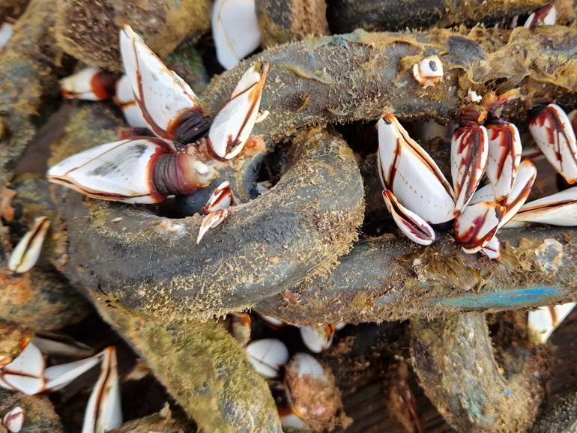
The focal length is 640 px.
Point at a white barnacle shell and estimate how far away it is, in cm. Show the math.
Location: (114, 170)
Endpoints: (47, 177), (172, 152)
Size in pixels = √((172 - 47)² + (177 - 152)²) = 127 px
True size ≈ 3.6 cm
Distance = focal length · true size / size in pixels = 640 · 3.6 / 127 = 18.1 cm
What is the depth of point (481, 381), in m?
0.221
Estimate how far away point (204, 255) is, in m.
0.175
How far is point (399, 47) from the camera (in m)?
0.198
